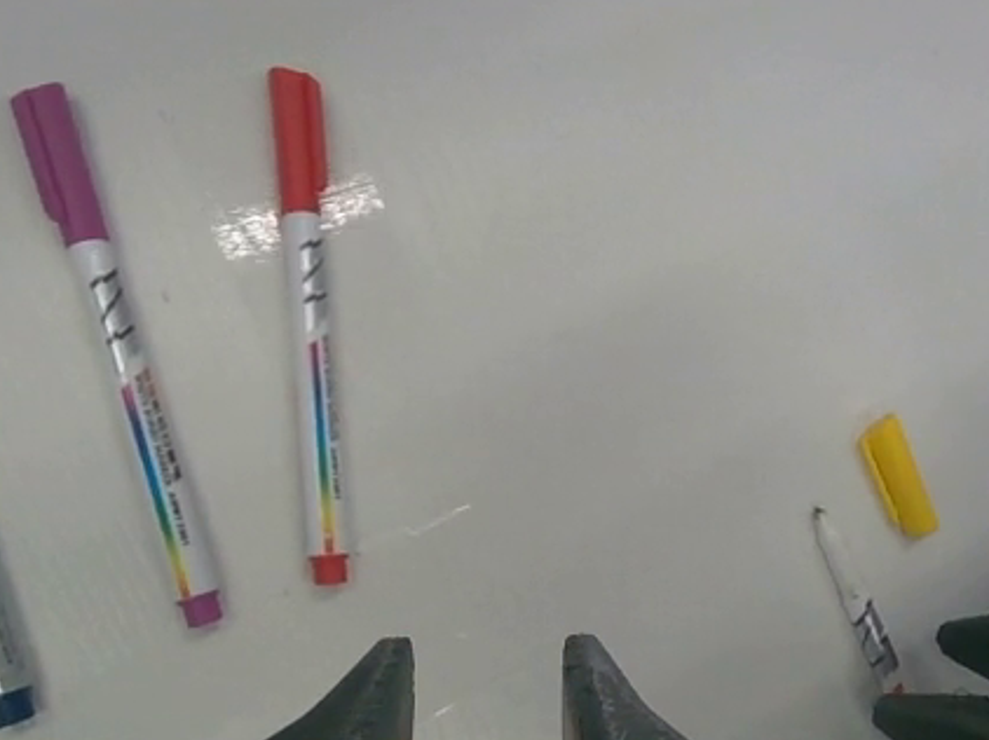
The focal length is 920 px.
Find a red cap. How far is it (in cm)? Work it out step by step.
Position in the image: (296, 94)
Opposite edges: (294, 72), (305, 212)
Apparent size = sqrt((305 - 294)^2 + (212 - 72)^2) = 140 px
Real size ≈ 3.8 cm
Distance from the camera = focal length * real size / apparent size = 920 * 3.8 / 140 = 25.0 cm
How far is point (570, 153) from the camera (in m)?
0.280
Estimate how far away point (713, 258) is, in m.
0.294
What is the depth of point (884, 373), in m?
0.314
